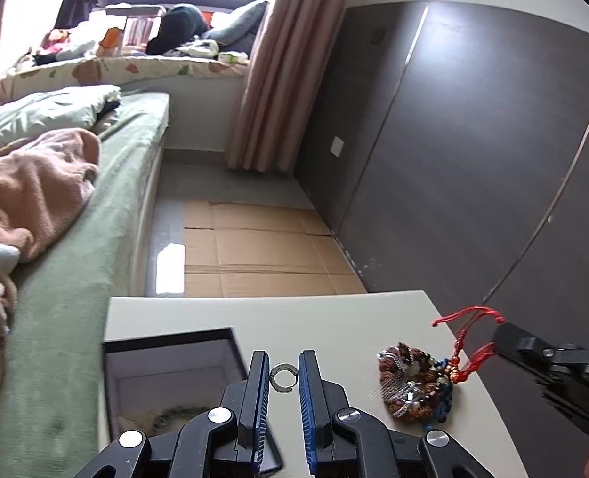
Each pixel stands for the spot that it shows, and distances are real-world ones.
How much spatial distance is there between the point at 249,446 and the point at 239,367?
0.138m

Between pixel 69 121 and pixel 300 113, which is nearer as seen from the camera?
pixel 69 121

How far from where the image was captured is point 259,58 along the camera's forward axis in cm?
125.5

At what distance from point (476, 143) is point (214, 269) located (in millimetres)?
934

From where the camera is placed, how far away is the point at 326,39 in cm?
129.8

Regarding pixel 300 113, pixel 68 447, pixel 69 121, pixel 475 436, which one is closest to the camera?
pixel 68 447

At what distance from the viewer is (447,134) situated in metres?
0.776

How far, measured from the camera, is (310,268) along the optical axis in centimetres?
113.3

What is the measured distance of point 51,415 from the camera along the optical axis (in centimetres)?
13.9

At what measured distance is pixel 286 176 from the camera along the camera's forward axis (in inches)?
72.32

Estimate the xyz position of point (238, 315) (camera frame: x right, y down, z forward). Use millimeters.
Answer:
(-59, 81, 298)

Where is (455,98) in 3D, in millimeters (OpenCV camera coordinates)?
(500, -460, 734)

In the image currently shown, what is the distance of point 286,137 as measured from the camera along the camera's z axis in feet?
5.316

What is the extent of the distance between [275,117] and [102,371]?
1.528m

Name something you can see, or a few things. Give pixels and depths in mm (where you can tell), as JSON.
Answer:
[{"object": "small silver ring", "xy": [282, 377]}, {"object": "dark wardrobe wall", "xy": [491, 169], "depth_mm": 634}, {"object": "open black box", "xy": [166, 362], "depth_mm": 203}, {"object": "beaded bracelet", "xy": [176, 416]}, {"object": "red cord bracelet", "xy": [470, 322]}, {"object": "white table", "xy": [326, 315], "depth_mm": 332}]

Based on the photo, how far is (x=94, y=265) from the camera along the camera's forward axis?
11.46 inches

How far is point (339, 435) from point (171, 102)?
169.3 centimetres
